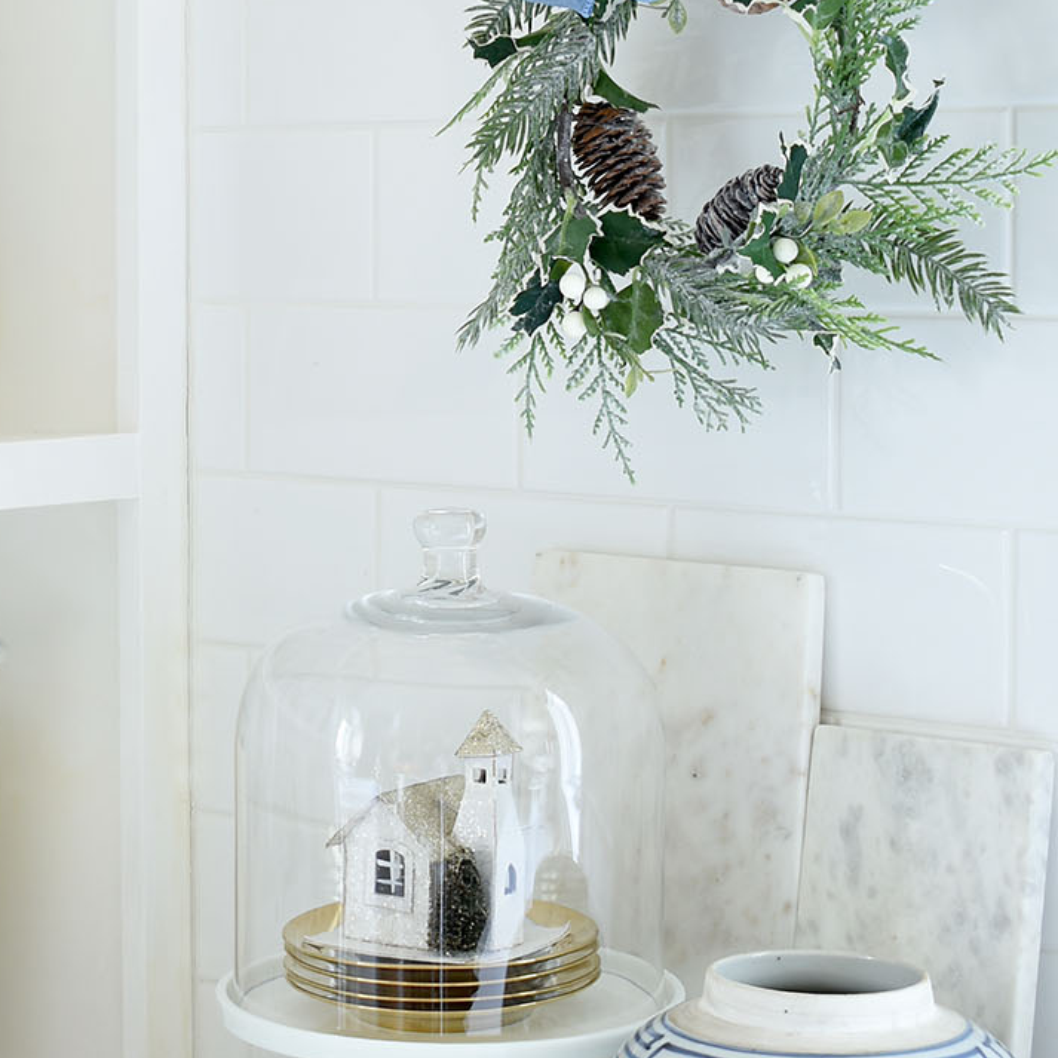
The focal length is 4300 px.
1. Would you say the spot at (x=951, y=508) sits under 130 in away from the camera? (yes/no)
Yes
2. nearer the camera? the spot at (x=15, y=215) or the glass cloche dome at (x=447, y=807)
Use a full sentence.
Depth-wise, of the spot at (x=15, y=215) and the glass cloche dome at (x=447, y=807), the nearer is the glass cloche dome at (x=447, y=807).
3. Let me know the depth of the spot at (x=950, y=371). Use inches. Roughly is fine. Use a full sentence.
From the lens, the spot at (x=950, y=371) is about 70 in away.
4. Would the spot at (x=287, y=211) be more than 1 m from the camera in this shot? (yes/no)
Yes
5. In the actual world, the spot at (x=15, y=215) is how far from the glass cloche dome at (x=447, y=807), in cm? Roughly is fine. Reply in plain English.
Straight-line distance, the spot at (x=15, y=215) to the glass cloche dome at (x=447, y=807): 47 cm.
